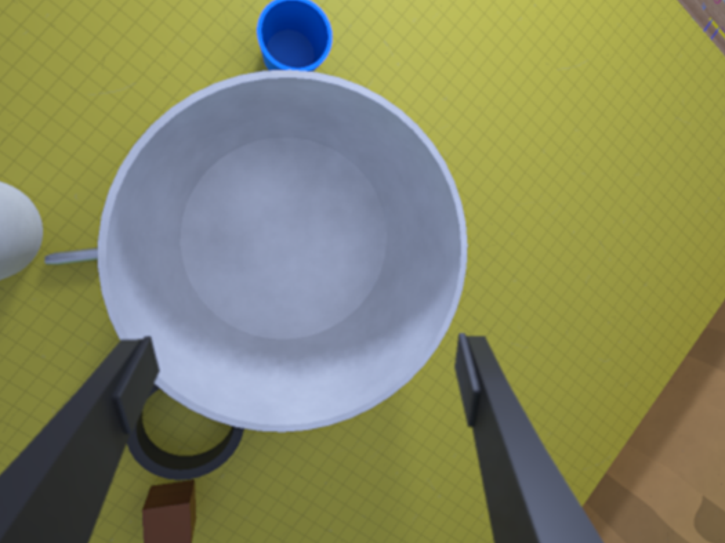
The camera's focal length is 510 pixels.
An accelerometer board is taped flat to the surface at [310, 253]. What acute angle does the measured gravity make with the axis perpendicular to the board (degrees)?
0°

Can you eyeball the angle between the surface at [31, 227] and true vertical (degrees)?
1°

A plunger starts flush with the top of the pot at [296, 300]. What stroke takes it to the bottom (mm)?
111 millimetres

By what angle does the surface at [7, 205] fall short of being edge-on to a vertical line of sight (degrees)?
1°

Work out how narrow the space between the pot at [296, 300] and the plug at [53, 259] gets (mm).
40 millimetres

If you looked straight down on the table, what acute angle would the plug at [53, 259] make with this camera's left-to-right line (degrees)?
7°

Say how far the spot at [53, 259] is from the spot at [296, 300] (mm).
192 millimetres

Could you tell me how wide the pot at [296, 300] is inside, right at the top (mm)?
232 millimetres

